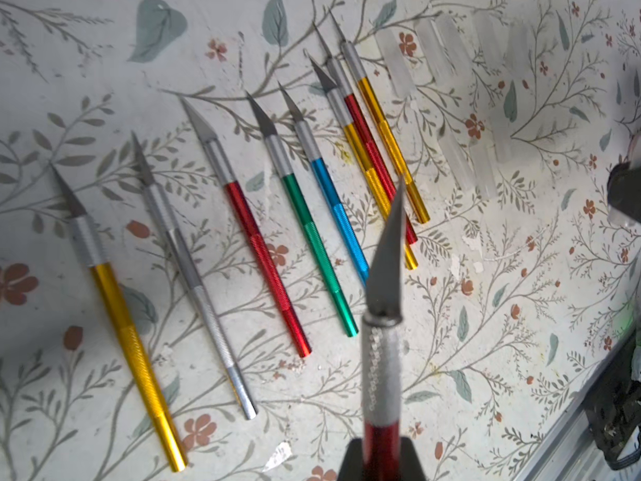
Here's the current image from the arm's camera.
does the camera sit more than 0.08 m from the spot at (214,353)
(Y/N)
Y

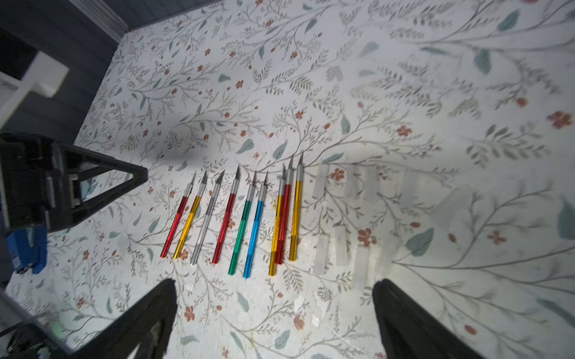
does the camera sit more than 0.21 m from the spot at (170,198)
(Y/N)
Y

